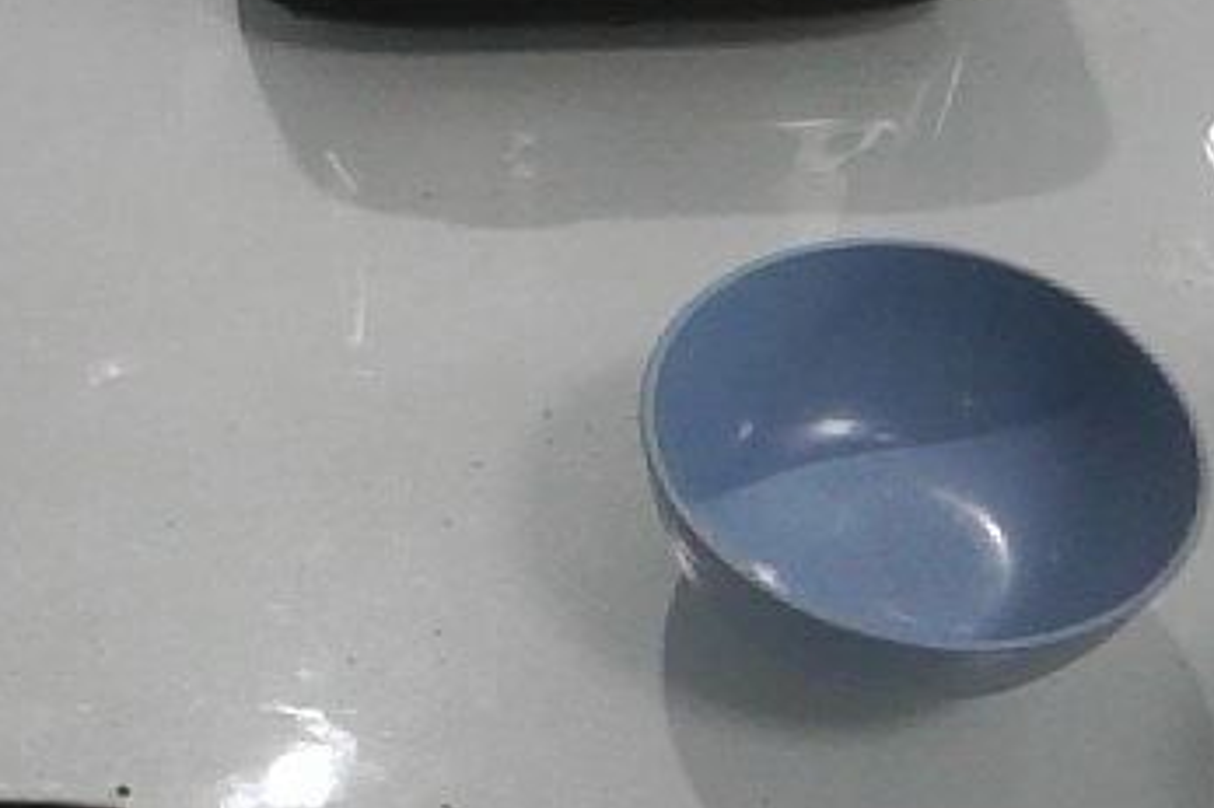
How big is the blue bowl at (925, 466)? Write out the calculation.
True span: about 13.1 cm
Edges: (652, 468), (1201, 468)
Apparent span = 1201 - 652 = 549 px
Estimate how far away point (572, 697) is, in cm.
43.2
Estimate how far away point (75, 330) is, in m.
0.51
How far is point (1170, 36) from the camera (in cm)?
61.1
